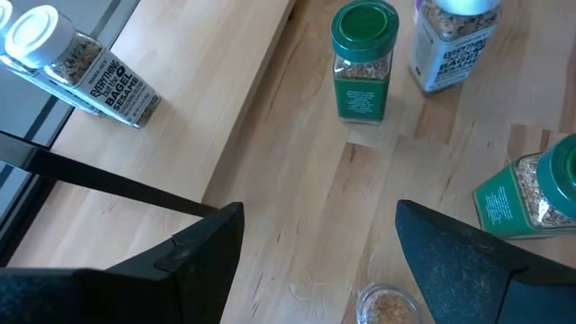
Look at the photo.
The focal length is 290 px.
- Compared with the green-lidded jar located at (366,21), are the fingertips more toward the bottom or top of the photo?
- bottom
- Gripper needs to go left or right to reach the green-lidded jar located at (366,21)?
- right
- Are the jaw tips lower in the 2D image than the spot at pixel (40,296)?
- no
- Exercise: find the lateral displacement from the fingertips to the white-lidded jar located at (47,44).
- 17.3cm left
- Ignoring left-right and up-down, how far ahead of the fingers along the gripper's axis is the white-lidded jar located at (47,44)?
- 11.1cm
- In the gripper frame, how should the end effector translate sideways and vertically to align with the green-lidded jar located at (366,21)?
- 4.0cm right, then 7.9cm up
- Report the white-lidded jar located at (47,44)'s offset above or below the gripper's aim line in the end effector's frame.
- 6.5cm up
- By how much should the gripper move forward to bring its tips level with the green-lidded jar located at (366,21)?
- 11.4cm
